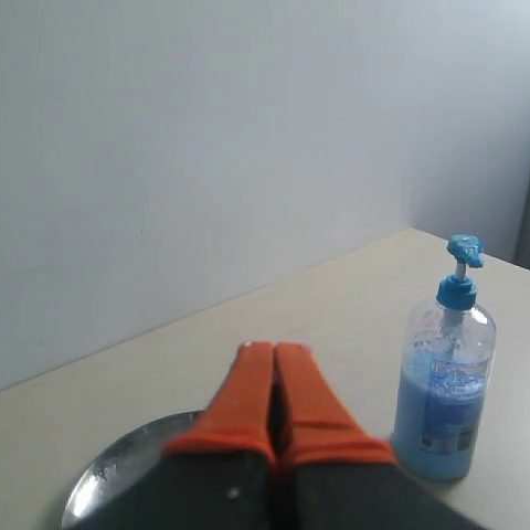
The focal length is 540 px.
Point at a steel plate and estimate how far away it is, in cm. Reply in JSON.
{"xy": [119, 473], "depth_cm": 56.8}
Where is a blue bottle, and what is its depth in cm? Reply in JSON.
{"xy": [442, 380], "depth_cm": 52.0}
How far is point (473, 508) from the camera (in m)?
0.538
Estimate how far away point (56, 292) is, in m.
0.698
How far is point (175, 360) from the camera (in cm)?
75.2
